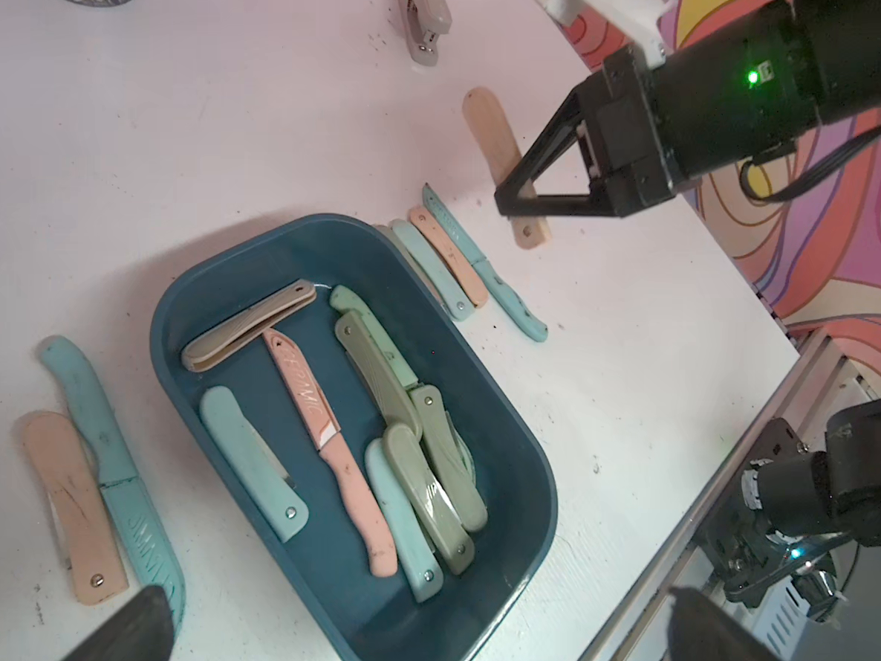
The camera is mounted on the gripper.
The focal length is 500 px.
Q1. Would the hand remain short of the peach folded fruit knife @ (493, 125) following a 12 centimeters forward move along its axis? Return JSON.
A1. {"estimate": true}

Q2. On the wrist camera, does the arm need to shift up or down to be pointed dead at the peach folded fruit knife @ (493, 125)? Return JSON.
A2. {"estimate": "up"}

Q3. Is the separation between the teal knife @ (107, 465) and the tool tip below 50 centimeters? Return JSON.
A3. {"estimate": true}

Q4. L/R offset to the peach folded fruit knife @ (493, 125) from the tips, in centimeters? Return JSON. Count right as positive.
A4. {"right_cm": 5.1}

